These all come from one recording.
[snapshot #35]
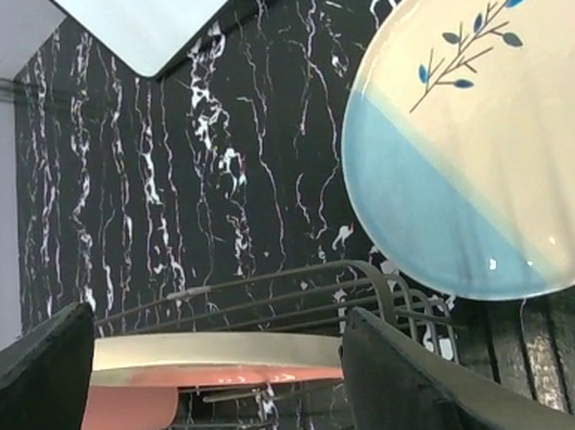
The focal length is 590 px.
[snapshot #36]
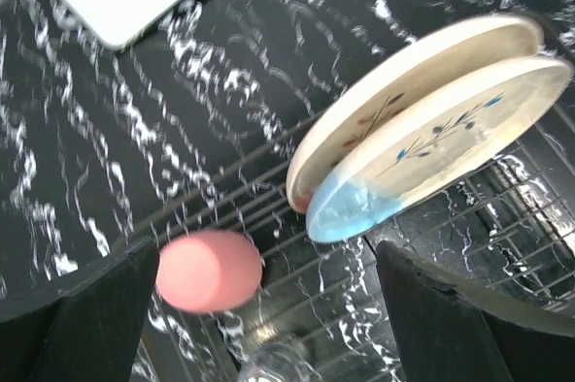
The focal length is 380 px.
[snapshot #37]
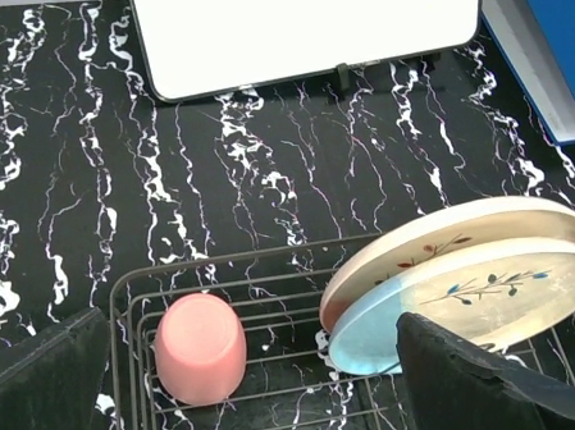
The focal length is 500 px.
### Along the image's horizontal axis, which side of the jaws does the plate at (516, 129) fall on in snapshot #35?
Right

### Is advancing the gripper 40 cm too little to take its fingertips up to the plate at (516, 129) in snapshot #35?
No

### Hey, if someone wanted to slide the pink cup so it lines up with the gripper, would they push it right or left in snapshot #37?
Right

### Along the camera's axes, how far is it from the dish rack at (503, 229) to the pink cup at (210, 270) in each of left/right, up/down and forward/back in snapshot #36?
27.6 cm to the left, 2.3 cm down and 9.2 cm back

